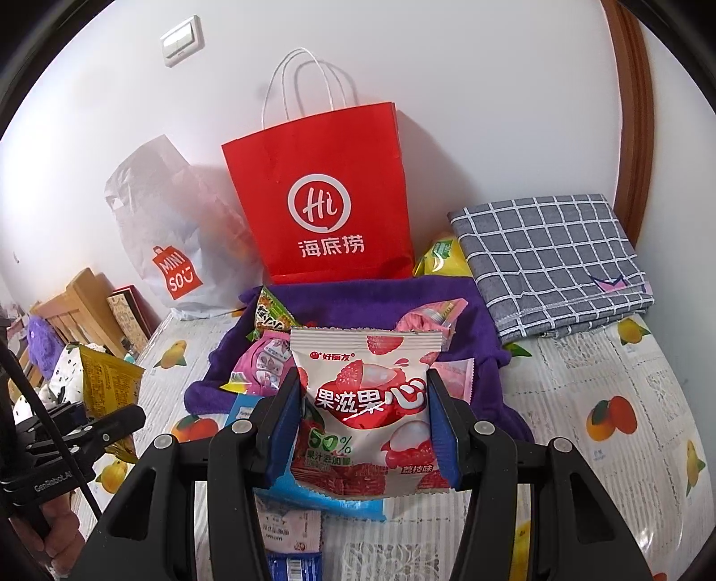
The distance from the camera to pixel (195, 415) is 28.8 centimeters.
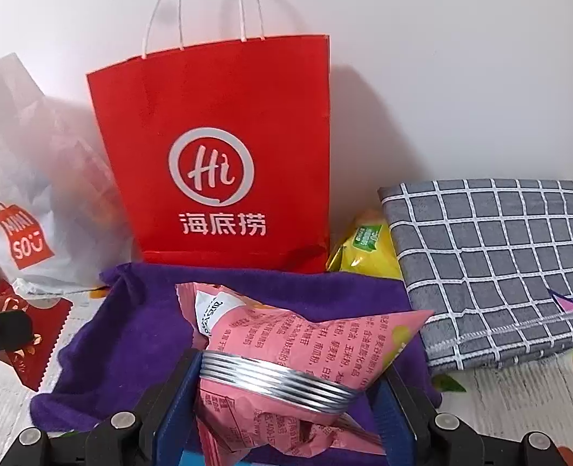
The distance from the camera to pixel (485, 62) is 32.3 centimeters.
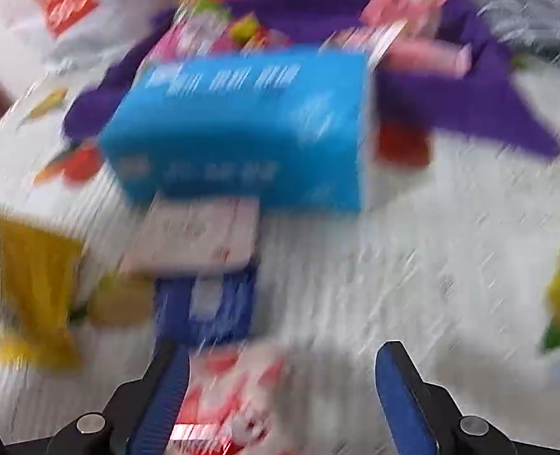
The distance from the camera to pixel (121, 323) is 19.1 centimeters.
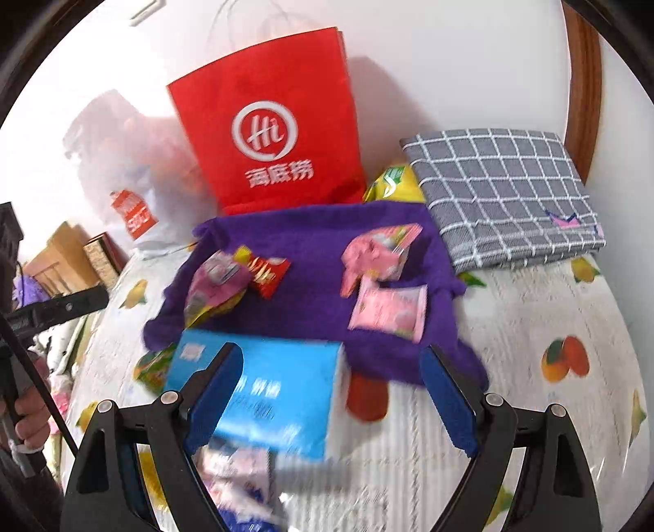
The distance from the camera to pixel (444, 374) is 8.2 centimeters.
